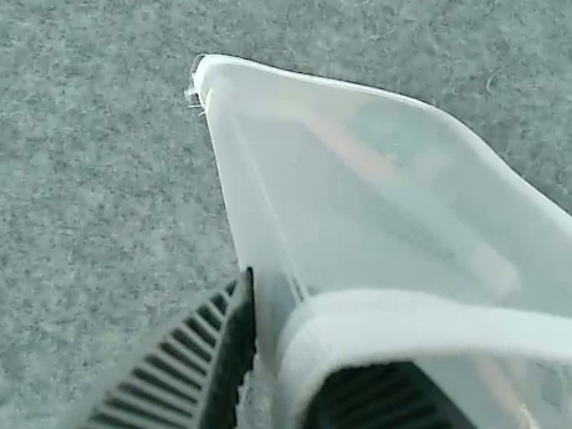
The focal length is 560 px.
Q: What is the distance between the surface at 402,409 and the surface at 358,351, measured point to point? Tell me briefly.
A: Estimated: 0.5 in.
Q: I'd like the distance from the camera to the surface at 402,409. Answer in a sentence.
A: I'd estimate 3.5 in.
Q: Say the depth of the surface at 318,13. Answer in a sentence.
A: It's roughly 11.0 in from the lens.
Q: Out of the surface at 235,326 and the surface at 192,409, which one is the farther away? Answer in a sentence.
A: The surface at 235,326 is further away.
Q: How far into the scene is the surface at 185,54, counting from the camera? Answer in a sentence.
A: It's about 10.7 in away.
